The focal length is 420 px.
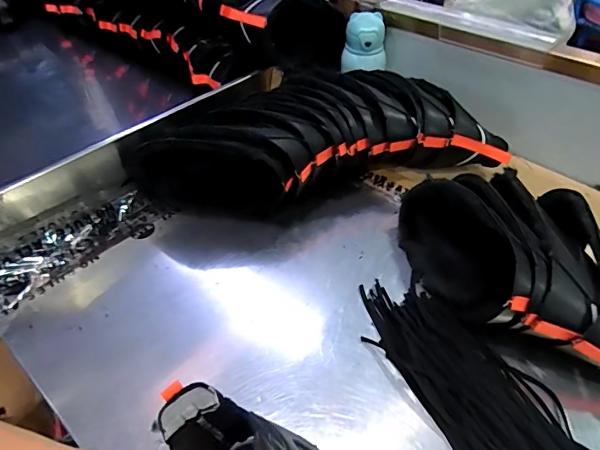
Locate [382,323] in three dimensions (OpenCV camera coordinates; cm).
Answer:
(9.4, 11.1, 47.0)

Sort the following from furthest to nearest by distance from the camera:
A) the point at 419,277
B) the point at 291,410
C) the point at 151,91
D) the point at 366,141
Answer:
1. the point at 151,91
2. the point at 366,141
3. the point at 419,277
4. the point at 291,410

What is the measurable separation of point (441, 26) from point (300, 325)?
0.524 m

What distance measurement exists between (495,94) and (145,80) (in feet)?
2.518

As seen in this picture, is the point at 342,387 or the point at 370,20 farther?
the point at 370,20

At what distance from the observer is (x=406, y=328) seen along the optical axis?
45.3 centimetres

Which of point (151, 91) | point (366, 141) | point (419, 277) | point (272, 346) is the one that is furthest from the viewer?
point (151, 91)

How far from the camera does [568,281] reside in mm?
388

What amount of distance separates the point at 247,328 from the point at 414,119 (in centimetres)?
36.2

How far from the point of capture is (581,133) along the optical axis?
729mm

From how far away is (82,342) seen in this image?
48.1 cm

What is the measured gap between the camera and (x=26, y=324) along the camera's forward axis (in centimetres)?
49.4

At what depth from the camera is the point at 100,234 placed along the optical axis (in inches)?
23.48

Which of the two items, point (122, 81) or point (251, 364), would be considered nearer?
point (251, 364)

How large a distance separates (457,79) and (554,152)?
229 millimetres

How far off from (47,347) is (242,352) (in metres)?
0.211

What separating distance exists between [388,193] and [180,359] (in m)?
0.365

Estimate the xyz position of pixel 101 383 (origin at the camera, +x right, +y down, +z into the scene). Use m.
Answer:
(-0.202, 0.163, 0.447)

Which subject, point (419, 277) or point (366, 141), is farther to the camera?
point (366, 141)

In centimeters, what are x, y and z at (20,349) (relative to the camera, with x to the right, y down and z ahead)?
(-30.0, 13.4, 47.8)

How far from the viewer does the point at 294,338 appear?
46.7 centimetres

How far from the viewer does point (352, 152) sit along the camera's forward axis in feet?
1.932

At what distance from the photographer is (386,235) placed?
56.8 cm
